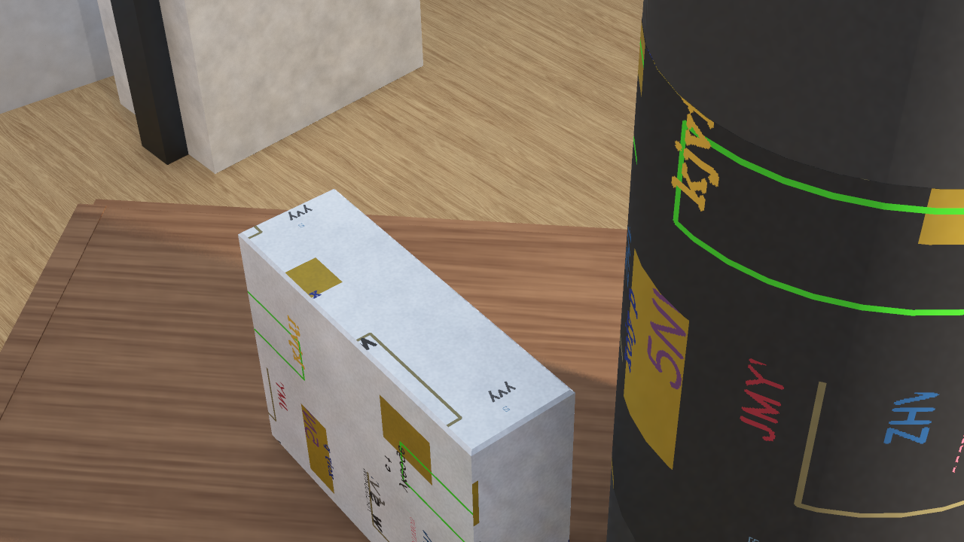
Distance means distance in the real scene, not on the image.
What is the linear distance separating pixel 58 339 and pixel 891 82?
0.283 m

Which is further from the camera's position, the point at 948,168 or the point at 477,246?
the point at 477,246

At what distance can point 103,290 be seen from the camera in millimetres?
423

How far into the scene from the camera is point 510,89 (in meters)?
2.797

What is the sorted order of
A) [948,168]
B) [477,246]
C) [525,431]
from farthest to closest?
[477,246]
[525,431]
[948,168]

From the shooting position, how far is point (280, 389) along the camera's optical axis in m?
0.354

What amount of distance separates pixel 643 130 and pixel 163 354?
0.671 feet

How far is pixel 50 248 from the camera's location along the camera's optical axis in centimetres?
244.8

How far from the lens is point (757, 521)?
262 millimetres

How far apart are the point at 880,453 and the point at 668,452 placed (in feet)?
0.144

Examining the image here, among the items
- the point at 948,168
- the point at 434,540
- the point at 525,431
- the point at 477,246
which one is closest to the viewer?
the point at 948,168

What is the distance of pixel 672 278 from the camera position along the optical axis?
24.5 cm

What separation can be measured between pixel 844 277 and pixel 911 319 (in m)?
0.013

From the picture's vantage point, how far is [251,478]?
36.6 cm

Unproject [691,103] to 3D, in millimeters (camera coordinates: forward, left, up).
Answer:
(221, -33, 26)

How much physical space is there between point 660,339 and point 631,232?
21 mm

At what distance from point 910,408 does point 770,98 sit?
63mm

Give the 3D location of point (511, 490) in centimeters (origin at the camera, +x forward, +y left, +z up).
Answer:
(29.4, -0.6, -4.6)

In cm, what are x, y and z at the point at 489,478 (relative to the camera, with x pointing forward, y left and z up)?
(28.6, -0.1, -4.2)

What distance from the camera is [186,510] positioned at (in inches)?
14.12

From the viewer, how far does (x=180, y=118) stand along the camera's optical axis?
258.7 centimetres

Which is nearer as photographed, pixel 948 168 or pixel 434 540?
pixel 948 168

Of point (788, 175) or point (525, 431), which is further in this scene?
point (525, 431)
